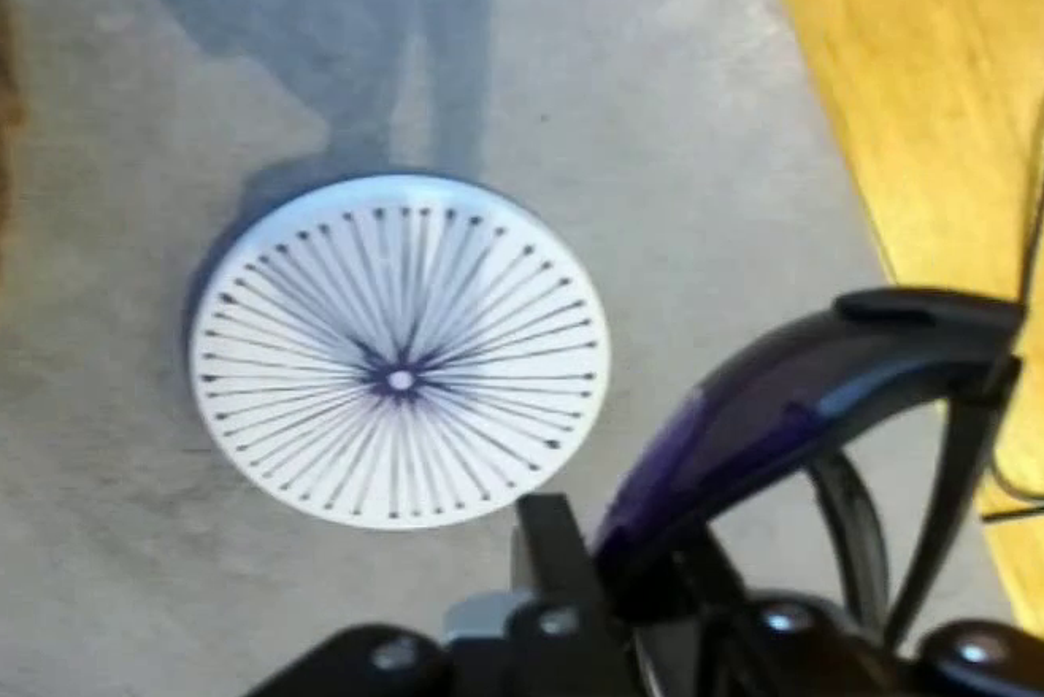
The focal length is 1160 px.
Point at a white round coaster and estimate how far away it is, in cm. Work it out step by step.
Pixel: (402, 342)
Edge pixels: (186, 351), (610, 351)
Size in the image = 610 − 186 = 424 px
Real size ≈ 10.3 cm
Depth = focal length × real size / size in the image = 1160 × 10.3 / 424 = 28.2 cm
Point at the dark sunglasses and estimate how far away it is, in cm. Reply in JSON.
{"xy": [794, 405], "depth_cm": 13.1}
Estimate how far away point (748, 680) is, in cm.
12.1
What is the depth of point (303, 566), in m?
0.339
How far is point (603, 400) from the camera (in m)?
0.302
